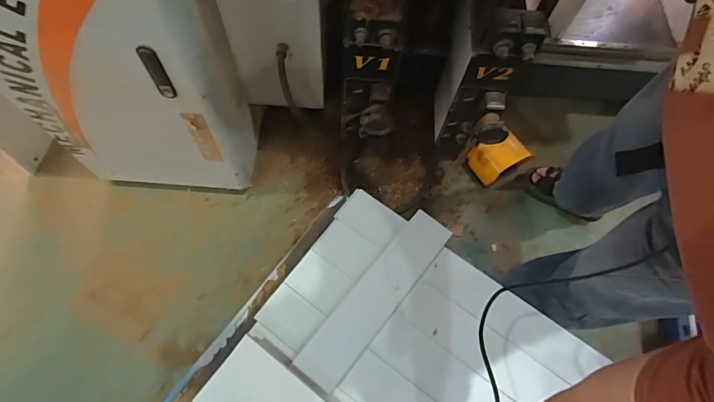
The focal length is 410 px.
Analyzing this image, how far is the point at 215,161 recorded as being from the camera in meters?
1.068

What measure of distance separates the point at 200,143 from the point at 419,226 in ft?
1.784

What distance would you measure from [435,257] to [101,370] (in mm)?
921

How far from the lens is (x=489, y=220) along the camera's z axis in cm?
125.2

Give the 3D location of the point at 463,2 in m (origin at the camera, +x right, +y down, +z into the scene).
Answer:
(0.262, -0.488, 1.014)

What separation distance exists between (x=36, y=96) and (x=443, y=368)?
95.5cm

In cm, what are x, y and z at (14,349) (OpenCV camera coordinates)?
(-91.6, 39.7, 110.3)

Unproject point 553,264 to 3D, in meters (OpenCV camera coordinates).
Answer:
(0.457, 0.148, 0.961)

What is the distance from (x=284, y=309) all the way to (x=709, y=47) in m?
0.658

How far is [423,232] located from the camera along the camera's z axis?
2.588 ft

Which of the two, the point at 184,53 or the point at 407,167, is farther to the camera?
the point at 407,167

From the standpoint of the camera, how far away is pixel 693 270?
26.3 centimetres

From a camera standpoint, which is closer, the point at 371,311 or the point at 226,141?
the point at 371,311

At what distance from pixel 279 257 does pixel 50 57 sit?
0.683 metres

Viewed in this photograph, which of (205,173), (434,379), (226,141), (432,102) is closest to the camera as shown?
(434,379)

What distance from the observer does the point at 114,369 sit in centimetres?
106.4

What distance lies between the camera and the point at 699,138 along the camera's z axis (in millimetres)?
272

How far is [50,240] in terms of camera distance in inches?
47.44

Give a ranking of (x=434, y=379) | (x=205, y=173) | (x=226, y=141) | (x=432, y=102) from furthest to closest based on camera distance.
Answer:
1. (x=432, y=102)
2. (x=205, y=173)
3. (x=226, y=141)
4. (x=434, y=379)

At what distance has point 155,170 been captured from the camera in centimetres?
108.5

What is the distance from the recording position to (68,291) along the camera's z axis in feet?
3.833

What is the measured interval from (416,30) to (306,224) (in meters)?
0.618

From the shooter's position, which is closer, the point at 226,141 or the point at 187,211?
the point at 226,141
